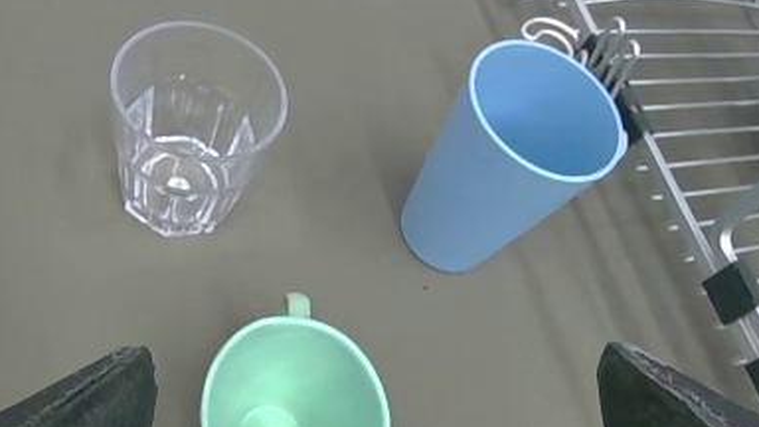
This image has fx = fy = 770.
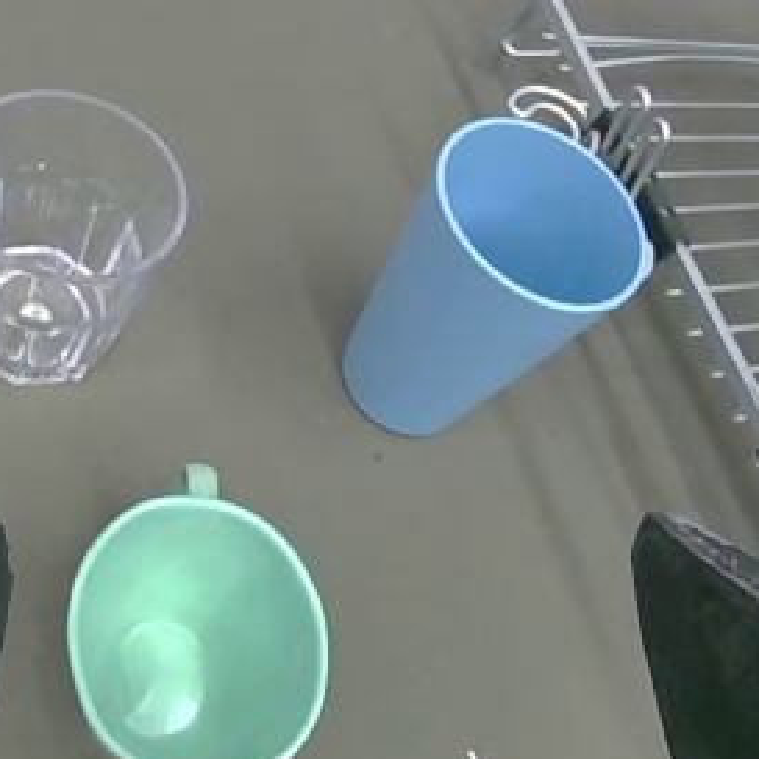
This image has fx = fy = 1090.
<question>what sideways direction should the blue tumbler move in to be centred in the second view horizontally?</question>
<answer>Left</answer>
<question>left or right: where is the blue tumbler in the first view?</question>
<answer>Right</answer>
